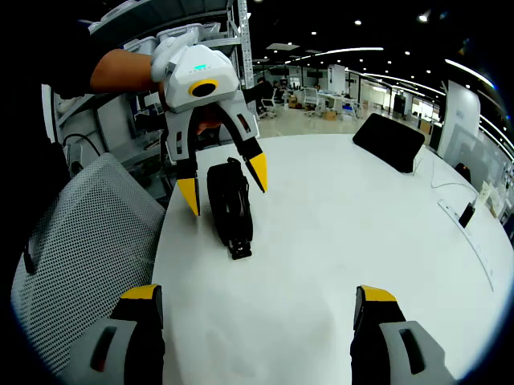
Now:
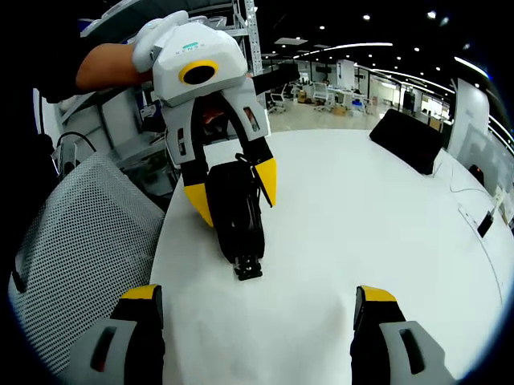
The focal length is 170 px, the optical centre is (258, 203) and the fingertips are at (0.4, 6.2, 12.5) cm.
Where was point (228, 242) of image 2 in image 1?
[223, 227]
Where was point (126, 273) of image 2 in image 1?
[129, 271]
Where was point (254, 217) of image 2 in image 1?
[244, 207]
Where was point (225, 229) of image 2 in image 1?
[220, 216]
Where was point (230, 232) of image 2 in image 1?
[225, 217]
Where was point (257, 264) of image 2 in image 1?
[247, 244]
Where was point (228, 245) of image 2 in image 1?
[223, 229]
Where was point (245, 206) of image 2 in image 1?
[237, 196]
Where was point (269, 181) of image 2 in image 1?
[260, 171]
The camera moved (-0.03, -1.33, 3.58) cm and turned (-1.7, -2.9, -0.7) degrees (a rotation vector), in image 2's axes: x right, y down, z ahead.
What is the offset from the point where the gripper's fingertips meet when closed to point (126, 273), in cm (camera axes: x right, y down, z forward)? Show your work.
In image 1: (129, 271)
Lens distortion: too large to triangulate
Depth ≈ 15.5 cm
Right of the camera ≈ -16.9 cm
Down from the camera ≈ 9.0 cm
From the fingertips = (right, down, depth) − fingertips = (-16.9, 9.0, 15.5) − (0.4, 6.2, 12.5) = (-17.3, 2.8, 3.0) cm
If I closed now, would that point be between the fingertips? no
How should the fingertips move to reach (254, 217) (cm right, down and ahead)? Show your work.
In image 1: (244, 207)
Lens distortion: small
With the camera's turn undone = (244, 207) rotated by (1.7, 2.9, 0.7) degrees = (253, 202)
Shift in y = 202 − 217 = -15 px
Pixels from centre = 202 − 203 = -1 px
Depth = (focal length × move down − pixels from centre × move ahead) ÷ shift = (170 × (-1.33) − (-1) × 3.58) ÷ (-15) = (-226.1 − (-3.58)) ÷ (-15) = -222.52 ÷ (-15) = 14.8 cm
Right of the camera = (x − centre x) × depth ÷ focal length = (254 − 258) × 14.8 ÷ 170 = -0.3 cm
Down from the camera = (y − centre y) × depth ÷ focal length = (217 − 203) × 14.8 ÷ 170 = 1.2 cm
From the fingertips = (right, down, depth) − fingertips = (-0.3, 1.2, 14.8) − (0.4, 6.2, 12.5) = (-0.7, -5.0, 2.3) cm
If I closed now, would that point be between the fingertips? no
